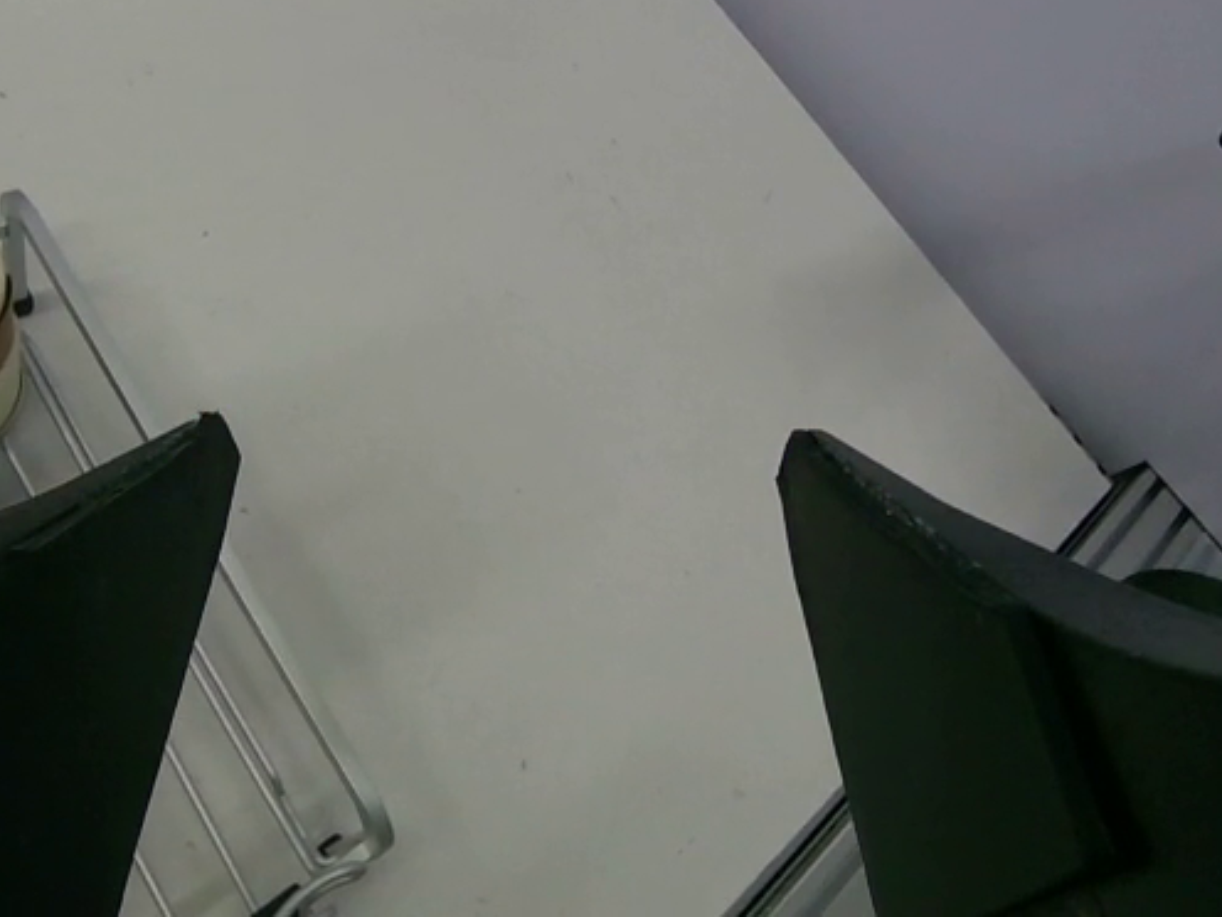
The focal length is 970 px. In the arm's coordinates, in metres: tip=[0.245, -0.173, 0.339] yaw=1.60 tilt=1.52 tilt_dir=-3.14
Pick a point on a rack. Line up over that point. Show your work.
Rack: pixel (264, 819)
Spot straight below the gripper: (204, 805)
Offset right in the image ≈ 0.025 m
Offset up in the image ≈ -0.002 m
Image right, in the arm's axes = (cos(yaw), sin(yaw)) = (cos(1.60), sin(1.60)) = (-0.029, 1.000)
Image up, in the arm's axes = (-sin(yaw), cos(yaw)) = (-1.000, -0.029)
Move = offset right × image right + offset up × image up = 0.025 × (-0.029, 1.000) + (-0.002) × (-1.000, -0.029) = (0.001, 0.025) m
Goal = tip + move = (0.245, -0.173) + (0.001, 0.025) = (0.246, -0.148) m
Distance to move = √(0.001² + 0.025²) = 0.025 m
Already lined up (within 0.02 m)? 0.025 ≥ 0.02, so no
